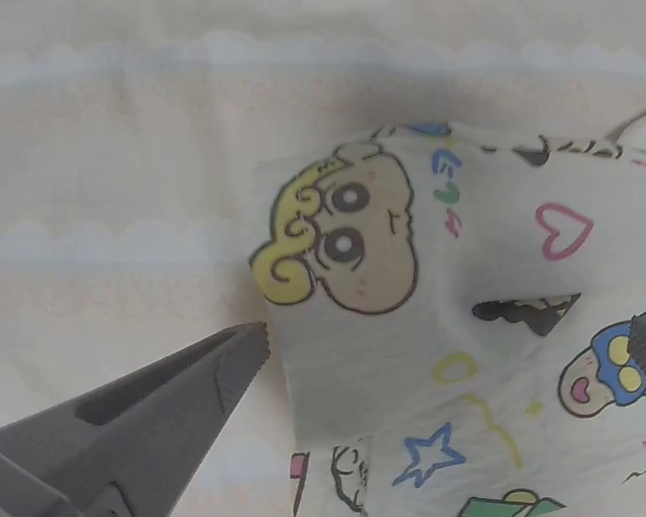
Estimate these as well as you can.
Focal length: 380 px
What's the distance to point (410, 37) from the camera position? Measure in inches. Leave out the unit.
5.7
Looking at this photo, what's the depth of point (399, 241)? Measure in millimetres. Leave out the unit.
96
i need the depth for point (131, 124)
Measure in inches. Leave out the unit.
5.9
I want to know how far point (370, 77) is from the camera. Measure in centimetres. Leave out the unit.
14.4
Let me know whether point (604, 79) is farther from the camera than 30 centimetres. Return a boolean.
false
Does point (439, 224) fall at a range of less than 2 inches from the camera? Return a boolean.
false
